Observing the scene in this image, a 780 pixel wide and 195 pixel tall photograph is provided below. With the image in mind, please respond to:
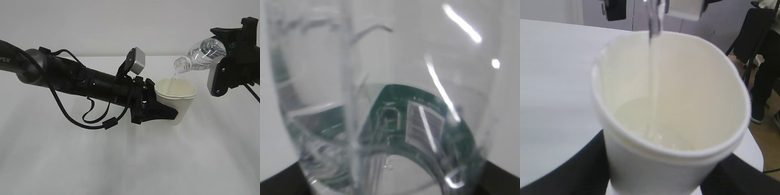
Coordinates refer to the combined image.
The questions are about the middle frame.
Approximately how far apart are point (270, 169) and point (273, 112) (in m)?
0.095

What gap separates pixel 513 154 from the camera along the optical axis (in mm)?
308

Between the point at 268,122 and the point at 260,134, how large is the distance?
0.022 metres

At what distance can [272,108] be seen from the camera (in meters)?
0.332

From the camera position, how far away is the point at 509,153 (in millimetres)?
309

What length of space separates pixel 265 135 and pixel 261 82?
83 millimetres

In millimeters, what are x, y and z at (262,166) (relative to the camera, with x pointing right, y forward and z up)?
(-201, 313, -119)

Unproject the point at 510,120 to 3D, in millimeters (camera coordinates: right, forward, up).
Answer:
(186, 313, -46)

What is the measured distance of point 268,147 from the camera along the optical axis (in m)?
0.325

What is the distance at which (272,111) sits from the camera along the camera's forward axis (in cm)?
33.0

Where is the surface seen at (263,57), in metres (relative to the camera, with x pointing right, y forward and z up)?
(-0.193, 0.303, 0.049)

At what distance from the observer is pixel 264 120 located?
1.031ft

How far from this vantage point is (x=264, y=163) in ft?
1.044

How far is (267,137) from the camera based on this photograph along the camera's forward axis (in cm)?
32.2

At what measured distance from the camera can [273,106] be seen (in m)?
0.333
